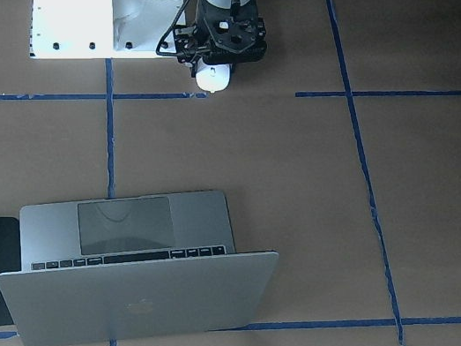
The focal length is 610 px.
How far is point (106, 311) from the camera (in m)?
0.733
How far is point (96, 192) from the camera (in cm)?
92.2
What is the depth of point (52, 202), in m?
0.908
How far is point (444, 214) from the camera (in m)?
0.930
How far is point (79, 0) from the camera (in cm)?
102.8
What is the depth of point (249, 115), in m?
0.999
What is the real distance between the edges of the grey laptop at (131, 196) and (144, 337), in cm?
21.6
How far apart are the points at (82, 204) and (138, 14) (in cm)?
37.4
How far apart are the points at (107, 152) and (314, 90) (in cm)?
36.6
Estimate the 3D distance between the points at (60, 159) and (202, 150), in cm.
22.3
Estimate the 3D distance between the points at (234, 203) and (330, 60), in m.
0.343
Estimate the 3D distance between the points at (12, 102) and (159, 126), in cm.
24.1
